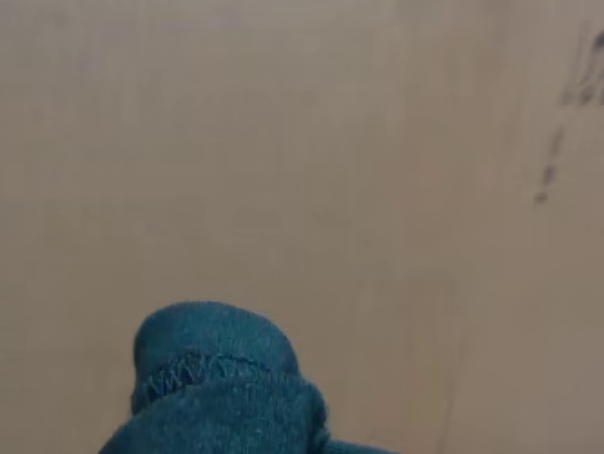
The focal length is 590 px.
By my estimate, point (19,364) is 20.6 inches from the camera.
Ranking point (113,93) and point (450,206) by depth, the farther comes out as point (450,206).
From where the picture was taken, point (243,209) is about 20.6 inches away.
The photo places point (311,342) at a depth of 23.7 inches.
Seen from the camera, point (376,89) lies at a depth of 20.3 inches.
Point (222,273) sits 21.4 inches from the camera.
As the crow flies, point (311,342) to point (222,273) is 5.0 inches.
